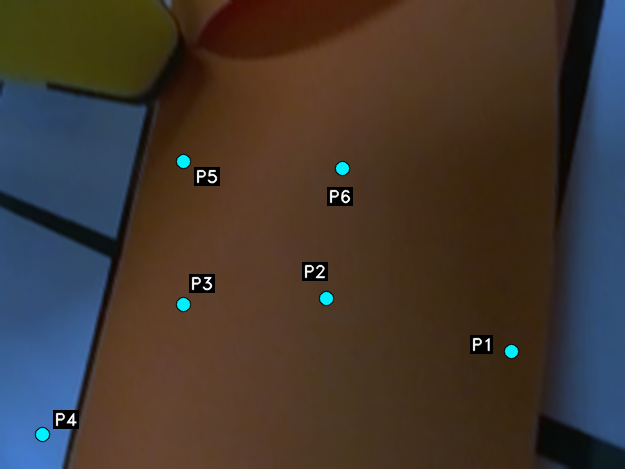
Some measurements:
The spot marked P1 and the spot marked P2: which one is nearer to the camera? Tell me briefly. The spot marked P1 is closer.
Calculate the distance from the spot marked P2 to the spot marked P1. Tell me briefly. ~3.0 cm
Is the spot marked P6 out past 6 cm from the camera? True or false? true
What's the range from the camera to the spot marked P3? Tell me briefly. The spot marked P3 sits about 14.4 cm away.
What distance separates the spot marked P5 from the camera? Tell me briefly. The camera is 15.3 cm from the spot marked P5.
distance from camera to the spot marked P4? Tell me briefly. It's roughly 18.7 cm from the lens.
